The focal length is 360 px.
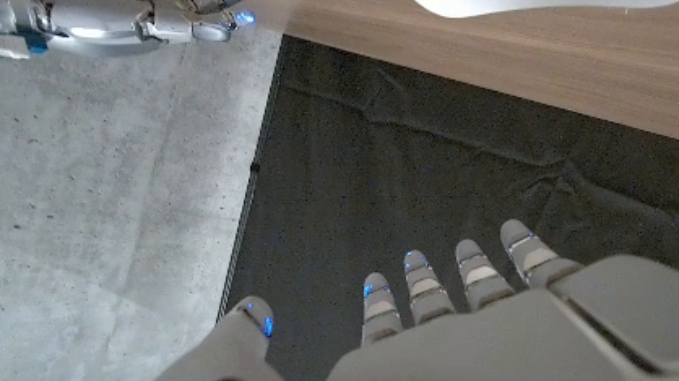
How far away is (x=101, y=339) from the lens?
1.081 m

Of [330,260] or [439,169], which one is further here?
[330,260]

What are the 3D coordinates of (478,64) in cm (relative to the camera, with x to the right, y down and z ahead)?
(18.1, -14.8, 46.4)

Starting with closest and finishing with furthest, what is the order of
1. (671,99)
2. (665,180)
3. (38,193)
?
1. (671,99)
2. (665,180)
3. (38,193)

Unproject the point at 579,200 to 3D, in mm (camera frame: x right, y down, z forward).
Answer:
(304, 11, 423)

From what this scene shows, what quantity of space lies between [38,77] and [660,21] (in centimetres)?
107.4

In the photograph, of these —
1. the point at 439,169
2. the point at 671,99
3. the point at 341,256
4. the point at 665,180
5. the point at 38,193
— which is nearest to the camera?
the point at 671,99

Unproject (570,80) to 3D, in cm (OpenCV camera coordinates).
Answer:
(24.8, -10.8, 37.0)

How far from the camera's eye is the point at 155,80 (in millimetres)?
979

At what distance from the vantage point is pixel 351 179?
758mm

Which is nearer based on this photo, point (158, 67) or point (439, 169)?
point (439, 169)

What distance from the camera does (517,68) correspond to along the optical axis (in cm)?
41.6

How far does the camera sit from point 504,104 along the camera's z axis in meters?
0.529

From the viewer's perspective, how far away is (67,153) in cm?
94.0

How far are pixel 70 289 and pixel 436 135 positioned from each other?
99.5 cm

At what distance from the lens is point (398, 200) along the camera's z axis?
0.647 meters

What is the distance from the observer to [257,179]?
108.1 centimetres

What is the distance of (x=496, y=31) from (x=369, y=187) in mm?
397

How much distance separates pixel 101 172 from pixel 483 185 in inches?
35.81

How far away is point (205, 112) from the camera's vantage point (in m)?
1.043

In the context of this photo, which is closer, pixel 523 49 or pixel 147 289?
pixel 523 49

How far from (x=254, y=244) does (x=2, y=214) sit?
53.2cm

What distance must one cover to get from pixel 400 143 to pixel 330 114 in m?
0.241
